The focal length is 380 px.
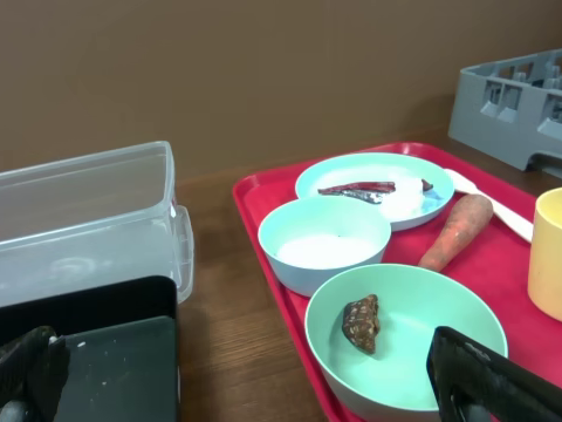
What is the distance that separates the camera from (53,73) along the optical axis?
19.05 inches

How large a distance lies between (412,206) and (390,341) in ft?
0.663

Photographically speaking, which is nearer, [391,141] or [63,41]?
[63,41]

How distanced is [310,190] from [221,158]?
18.3 centimetres

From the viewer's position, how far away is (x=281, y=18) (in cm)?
53.6

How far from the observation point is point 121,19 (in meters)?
0.478

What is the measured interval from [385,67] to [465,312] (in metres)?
0.458

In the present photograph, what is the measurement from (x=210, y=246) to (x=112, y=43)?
1.005ft

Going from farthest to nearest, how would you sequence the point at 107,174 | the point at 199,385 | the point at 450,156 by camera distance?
the point at 450,156 → the point at 107,174 → the point at 199,385

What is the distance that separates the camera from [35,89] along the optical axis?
1.596 feet

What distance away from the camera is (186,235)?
17.50 inches

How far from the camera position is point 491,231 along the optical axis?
403 mm

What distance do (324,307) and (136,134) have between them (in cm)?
41.1

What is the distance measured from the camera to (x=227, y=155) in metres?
0.612

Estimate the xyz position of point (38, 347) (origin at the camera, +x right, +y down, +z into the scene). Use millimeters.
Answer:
(-54, 30, 79)

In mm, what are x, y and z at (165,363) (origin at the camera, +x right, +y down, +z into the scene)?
(-92, 122, 294)

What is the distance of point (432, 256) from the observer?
0.351 m

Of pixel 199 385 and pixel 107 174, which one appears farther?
pixel 107 174

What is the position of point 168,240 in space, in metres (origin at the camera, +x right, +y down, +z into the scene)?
(-0.102, 0.027, 0.334)

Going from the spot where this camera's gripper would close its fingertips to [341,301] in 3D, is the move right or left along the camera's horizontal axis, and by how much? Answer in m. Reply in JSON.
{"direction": "right", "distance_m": 0.055}

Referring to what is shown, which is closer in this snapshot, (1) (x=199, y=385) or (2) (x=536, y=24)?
(1) (x=199, y=385)

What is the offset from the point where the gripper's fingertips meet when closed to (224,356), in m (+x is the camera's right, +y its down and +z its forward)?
(-0.037, 0.083, 0.206)

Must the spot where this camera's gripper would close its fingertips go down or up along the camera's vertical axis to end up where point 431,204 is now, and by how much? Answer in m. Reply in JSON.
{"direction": "up", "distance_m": 0.041}

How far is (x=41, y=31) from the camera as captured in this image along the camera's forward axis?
0.457m

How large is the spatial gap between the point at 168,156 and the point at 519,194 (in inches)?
15.20

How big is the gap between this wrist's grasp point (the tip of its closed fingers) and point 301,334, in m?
0.219

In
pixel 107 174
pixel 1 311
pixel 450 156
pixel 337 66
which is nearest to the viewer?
pixel 1 311
